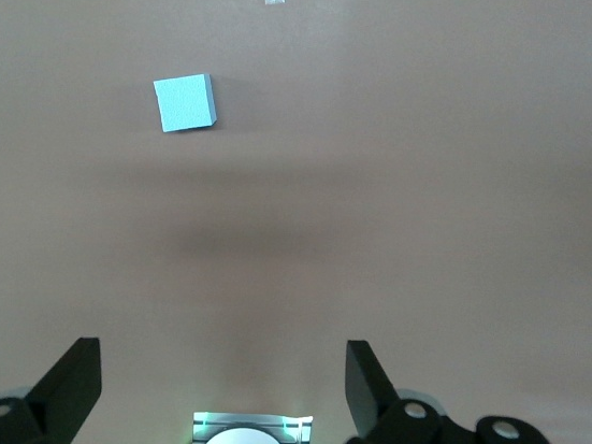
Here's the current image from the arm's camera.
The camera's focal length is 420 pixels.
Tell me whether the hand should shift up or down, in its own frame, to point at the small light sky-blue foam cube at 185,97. Up
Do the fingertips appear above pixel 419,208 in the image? No
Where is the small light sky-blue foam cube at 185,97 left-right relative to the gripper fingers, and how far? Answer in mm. Left by 69mm
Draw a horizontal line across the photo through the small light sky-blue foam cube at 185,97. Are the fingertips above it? No
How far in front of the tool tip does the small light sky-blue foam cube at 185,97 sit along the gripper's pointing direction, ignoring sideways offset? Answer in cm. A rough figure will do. Around 34cm
